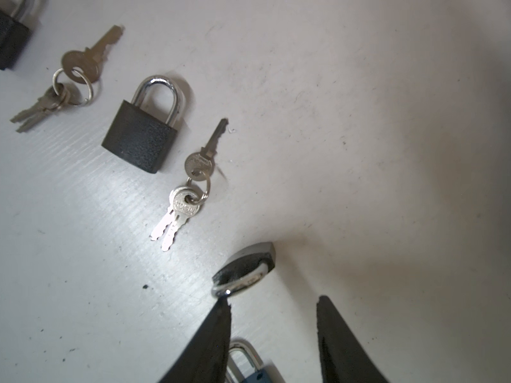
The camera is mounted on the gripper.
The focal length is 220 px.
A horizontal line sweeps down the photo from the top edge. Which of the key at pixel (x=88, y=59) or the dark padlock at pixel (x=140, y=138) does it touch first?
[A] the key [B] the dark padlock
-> [A]
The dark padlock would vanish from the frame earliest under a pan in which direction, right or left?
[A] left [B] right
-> [B]
